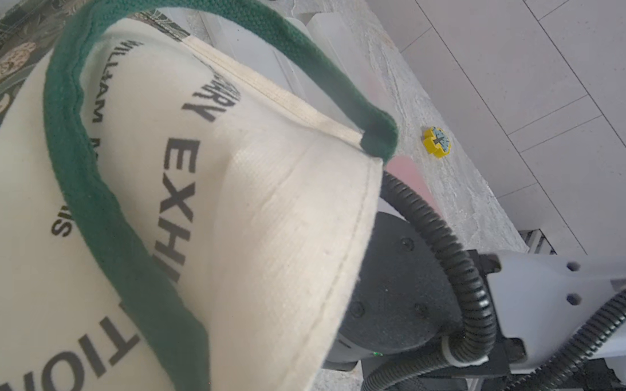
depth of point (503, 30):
74.7 cm
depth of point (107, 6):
12.8 cm
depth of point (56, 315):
9.5 cm
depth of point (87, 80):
12.1 cm
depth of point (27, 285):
9.7 cm
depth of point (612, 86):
71.8 cm
